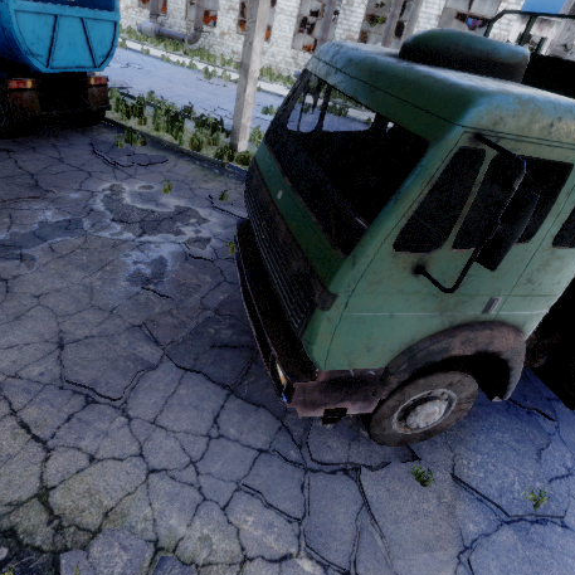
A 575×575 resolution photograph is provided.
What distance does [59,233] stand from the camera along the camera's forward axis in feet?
21.8

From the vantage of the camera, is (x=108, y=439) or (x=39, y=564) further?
(x=108, y=439)

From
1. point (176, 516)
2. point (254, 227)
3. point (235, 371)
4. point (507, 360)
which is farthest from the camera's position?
point (235, 371)

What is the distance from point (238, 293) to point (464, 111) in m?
4.55

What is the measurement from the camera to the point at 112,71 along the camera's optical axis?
58.3ft

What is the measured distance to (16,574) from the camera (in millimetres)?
3048

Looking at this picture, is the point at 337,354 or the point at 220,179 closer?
the point at 337,354

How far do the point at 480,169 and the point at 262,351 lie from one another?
8.11 ft

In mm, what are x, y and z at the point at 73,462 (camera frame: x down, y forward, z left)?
(1608, 3772, 1985)

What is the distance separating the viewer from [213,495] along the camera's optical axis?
12.5 feet

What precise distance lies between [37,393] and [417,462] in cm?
412

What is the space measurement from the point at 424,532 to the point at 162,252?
538 centimetres

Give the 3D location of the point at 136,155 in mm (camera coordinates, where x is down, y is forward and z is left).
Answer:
(-3408, 10099, 3882)

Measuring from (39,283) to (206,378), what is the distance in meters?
2.83

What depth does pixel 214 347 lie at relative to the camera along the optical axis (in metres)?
5.26

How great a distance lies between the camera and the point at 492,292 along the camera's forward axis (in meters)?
3.32

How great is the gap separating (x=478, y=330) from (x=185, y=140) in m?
10.9

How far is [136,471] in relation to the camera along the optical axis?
12.6 feet

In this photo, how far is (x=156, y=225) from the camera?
753 centimetres

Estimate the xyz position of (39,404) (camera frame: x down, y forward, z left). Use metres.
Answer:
(1.19, 4.15, 2.55)

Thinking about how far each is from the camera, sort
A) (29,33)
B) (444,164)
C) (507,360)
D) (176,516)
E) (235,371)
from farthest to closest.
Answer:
1. (29,33)
2. (235,371)
3. (507,360)
4. (176,516)
5. (444,164)

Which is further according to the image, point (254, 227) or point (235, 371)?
point (235, 371)

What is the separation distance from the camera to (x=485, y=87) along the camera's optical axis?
2.50 metres
